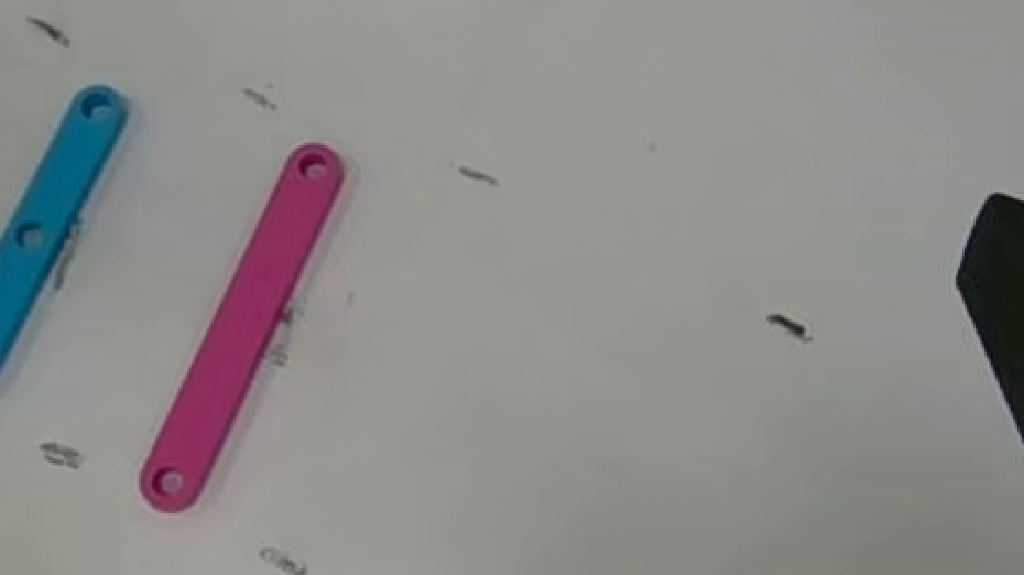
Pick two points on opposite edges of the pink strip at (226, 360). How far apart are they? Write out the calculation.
Actual size ≈ 12.9 cm
Endpoints: (159, 509), (324, 147)
Apparent size = √((324 - 159)² + (509 - 147)²) = 398 px
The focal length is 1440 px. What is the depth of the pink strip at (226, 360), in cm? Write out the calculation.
Distance from the camera = focal length × actual size / apparent size = 1440 × 12.9 / 398 = 46.7 cm
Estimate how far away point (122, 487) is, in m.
0.434
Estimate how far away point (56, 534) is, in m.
0.430
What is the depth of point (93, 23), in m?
0.507
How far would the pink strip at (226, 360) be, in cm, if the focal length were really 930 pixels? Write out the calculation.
Distance from the camera = focal length × actual size / apparent size = 930 × 12.9 / 398 = 30.1 cm
